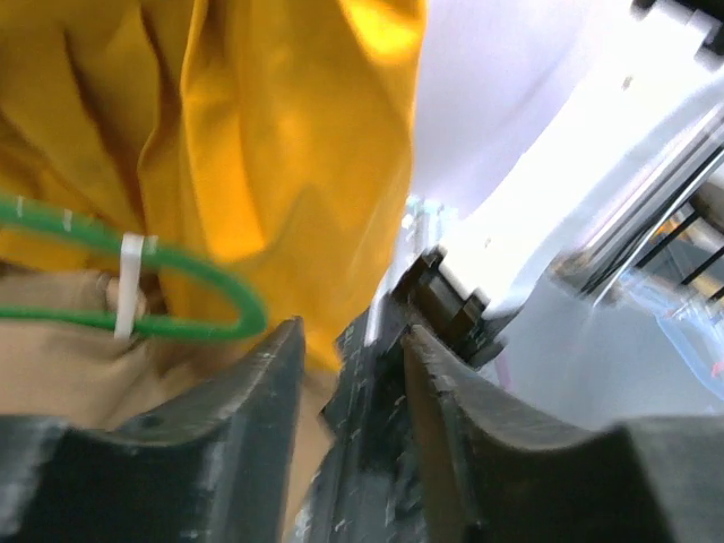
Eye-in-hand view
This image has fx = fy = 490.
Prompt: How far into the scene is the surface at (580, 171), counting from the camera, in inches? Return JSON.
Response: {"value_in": 11.4}

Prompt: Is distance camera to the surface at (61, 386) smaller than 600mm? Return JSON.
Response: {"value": true}

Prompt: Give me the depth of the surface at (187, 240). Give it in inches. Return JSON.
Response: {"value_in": 10.5}

